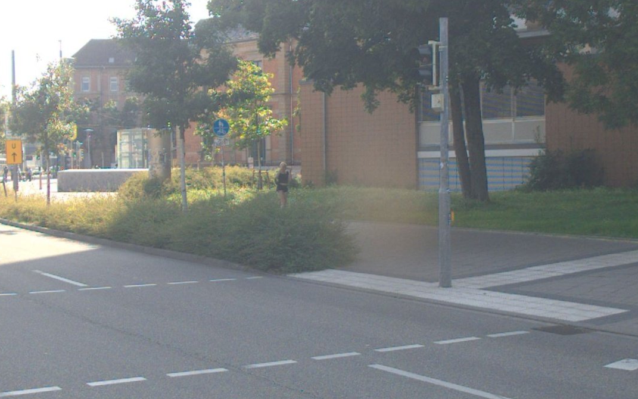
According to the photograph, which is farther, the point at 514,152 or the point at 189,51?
the point at 514,152

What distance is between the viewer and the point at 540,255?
16.0 m

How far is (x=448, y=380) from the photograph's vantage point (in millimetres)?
7510

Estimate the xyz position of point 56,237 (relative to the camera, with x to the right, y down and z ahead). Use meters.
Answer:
(-6.89, 0.96, 25.01)

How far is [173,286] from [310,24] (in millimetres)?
15305

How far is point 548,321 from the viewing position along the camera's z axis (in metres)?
10.6

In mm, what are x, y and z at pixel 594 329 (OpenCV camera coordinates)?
(2823, 1272, 10027)

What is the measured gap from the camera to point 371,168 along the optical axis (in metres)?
41.3

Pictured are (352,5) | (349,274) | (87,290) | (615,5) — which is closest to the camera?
(87,290)

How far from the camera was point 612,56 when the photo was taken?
18.8 m

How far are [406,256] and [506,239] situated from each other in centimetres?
270

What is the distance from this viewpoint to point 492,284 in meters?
13.2

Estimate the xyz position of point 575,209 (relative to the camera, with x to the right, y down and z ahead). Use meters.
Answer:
(6.20, 0.22, 23.59)

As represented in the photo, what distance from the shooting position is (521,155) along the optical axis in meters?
36.8

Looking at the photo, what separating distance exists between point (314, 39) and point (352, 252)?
11971 mm

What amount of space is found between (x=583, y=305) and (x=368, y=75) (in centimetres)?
1539

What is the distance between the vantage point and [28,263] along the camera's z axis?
1754cm

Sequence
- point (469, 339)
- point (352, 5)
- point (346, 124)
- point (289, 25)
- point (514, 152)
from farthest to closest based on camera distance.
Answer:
point (346, 124) > point (514, 152) > point (289, 25) > point (352, 5) > point (469, 339)

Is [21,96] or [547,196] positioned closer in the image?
[547,196]

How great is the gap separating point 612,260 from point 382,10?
9.03 meters

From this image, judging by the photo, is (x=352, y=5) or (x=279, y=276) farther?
(x=352, y=5)

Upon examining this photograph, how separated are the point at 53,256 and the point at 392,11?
9.13m

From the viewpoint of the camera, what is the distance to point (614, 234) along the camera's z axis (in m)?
18.1
